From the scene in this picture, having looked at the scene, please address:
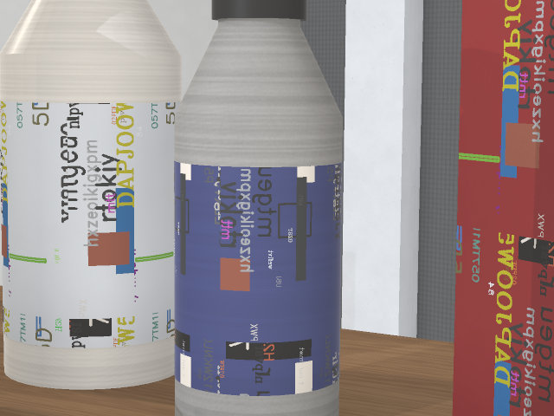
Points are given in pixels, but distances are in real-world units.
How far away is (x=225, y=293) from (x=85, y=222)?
81 mm

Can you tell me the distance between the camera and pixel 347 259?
3139mm

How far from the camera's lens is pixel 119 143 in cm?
42.9

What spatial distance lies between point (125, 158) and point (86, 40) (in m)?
0.043

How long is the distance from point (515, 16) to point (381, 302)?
2.770 meters

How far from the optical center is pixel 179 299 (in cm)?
38.4

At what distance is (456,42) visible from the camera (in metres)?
3.031

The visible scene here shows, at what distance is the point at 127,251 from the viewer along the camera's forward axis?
43.5 cm

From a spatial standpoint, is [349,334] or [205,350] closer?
[205,350]

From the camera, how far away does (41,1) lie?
0.438 metres

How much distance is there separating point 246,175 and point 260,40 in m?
0.042

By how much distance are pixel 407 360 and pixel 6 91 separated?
0.609 feet

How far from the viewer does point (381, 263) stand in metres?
3.091

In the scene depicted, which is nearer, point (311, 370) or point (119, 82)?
point (311, 370)

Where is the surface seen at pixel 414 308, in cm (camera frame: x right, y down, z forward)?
(35.4, 26.0, 316.1)

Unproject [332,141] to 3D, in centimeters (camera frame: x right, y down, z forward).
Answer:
(1.7, -2.0, 37.7)

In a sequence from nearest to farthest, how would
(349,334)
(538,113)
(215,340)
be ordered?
(538,113)
(215,340)
(349,334)

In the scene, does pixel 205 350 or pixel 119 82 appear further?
pixel 119 82

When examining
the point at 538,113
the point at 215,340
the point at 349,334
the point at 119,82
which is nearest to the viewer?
the point at 538,113

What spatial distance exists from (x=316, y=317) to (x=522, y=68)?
97 mm

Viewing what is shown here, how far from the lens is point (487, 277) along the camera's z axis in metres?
0.370

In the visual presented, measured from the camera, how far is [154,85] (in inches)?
17.16

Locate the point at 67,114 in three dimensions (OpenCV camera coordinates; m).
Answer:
(-0.073, -0.032, 0.425)
